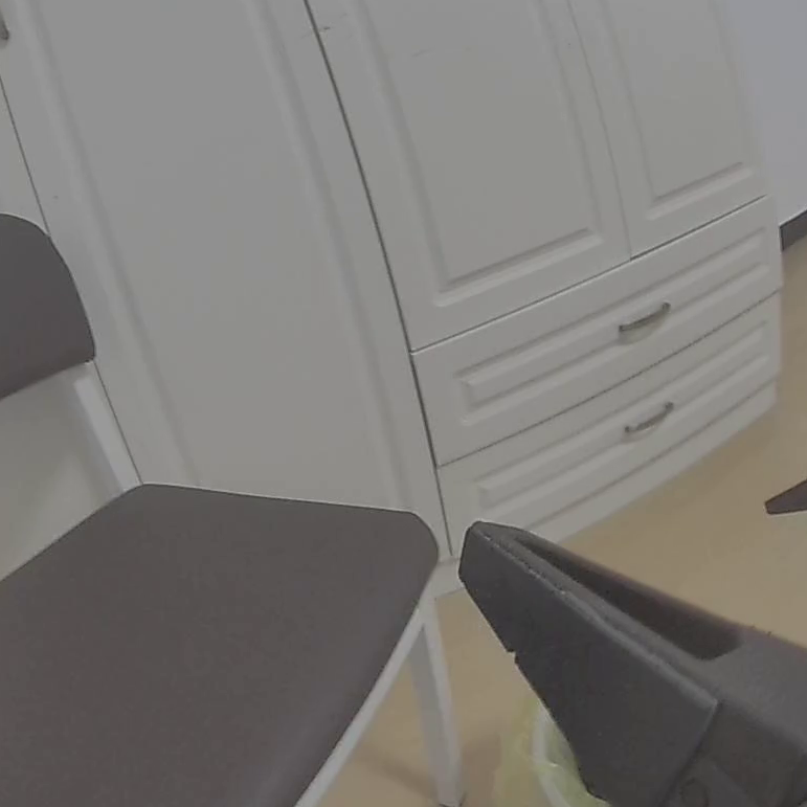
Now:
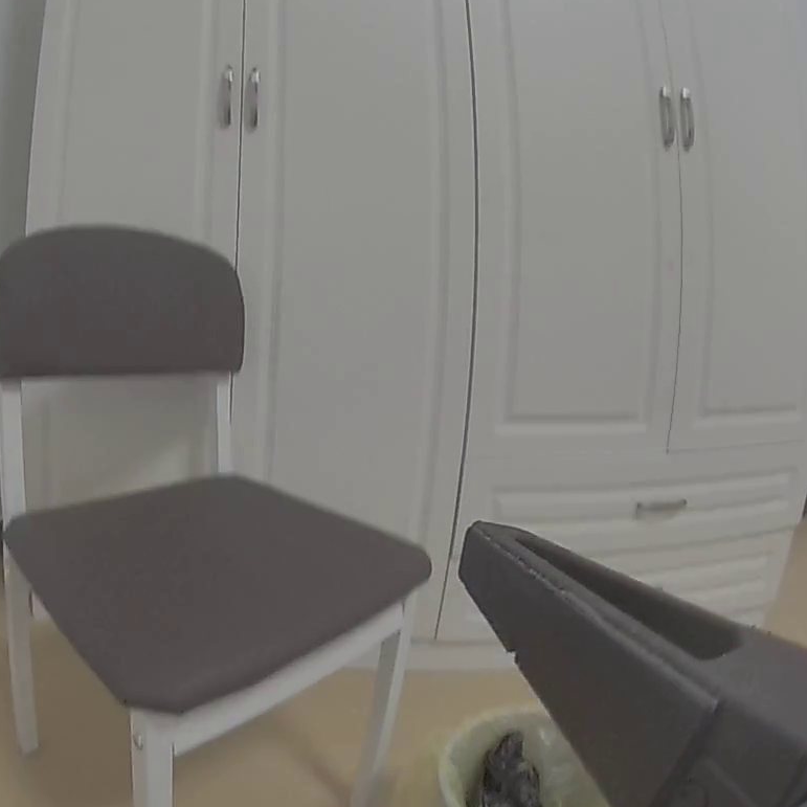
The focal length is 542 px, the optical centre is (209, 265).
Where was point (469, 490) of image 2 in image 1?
[430, 385]
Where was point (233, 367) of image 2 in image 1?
[86, 354]
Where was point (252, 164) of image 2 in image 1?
[21, 87]
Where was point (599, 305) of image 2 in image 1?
[505, 115]
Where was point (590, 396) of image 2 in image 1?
[530, 224]
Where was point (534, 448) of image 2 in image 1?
[487, 308]
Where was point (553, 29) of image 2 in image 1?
out of view
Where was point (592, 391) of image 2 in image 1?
[530, 219]
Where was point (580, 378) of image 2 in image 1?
[511, 208]
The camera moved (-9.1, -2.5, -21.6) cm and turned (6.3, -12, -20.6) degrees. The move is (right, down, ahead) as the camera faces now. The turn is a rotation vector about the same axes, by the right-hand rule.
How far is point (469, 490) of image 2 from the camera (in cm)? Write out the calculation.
In image 1: (430, 385)
Lens distortion: too large to triangulate
Depth by eye ≈ 83.0 cm
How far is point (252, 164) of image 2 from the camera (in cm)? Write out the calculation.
In image 1: (21, 87)
Lens distortion: too large to triangulate
Depth by eye ≈ 91.1 cm
